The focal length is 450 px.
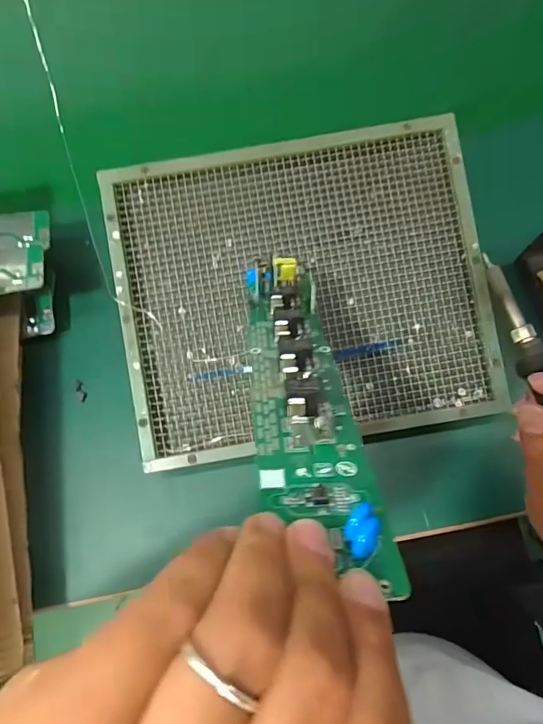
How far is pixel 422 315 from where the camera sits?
0.372 meters

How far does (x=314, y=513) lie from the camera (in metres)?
0.167

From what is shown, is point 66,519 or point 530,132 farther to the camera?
point 530,132

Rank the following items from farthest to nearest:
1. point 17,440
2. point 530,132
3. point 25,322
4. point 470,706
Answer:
point 530,132
point 25,322
point 17,440
point 470,706

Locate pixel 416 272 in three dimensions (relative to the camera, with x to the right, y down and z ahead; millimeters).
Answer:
(121, -74, 375)

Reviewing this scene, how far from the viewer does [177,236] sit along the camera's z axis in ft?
1.234

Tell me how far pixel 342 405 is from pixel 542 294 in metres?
0.294

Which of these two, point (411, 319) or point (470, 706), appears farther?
point (411, 319)

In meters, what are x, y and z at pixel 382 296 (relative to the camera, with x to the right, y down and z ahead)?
(0.092, -0.055, 0.374)

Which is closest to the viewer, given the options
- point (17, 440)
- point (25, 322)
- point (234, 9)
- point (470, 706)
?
point (470, 706)

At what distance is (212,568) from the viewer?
125 mm

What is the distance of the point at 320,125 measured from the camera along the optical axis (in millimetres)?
883

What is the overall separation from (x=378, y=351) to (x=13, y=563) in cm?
32.4

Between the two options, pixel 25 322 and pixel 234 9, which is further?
pixel 234 9

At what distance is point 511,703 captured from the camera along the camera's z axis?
0.290 m

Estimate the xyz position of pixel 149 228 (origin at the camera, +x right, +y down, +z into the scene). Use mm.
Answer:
(-103, -112, 377)

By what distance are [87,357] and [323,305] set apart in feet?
0.744

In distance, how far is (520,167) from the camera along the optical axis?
2.127ft

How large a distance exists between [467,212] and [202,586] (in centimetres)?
36.1

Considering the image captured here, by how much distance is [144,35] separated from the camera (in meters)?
0.822

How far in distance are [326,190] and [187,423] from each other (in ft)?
0.744

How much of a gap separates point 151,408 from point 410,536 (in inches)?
9.31

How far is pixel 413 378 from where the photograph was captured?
37.0 centimetres
